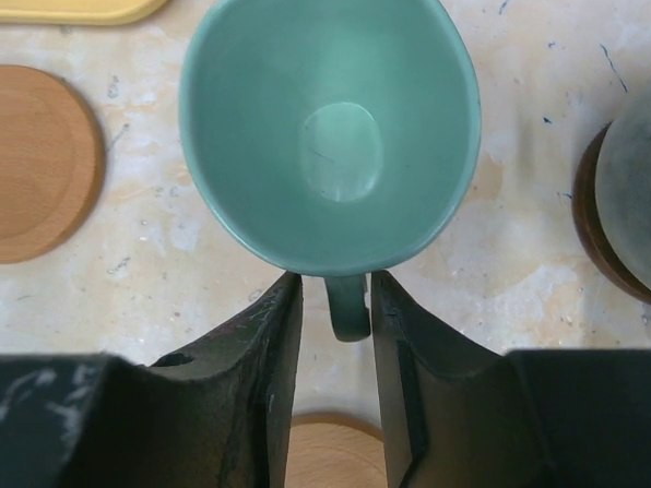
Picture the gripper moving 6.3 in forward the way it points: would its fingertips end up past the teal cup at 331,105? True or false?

True.

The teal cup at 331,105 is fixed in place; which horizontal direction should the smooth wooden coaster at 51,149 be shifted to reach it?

Right.

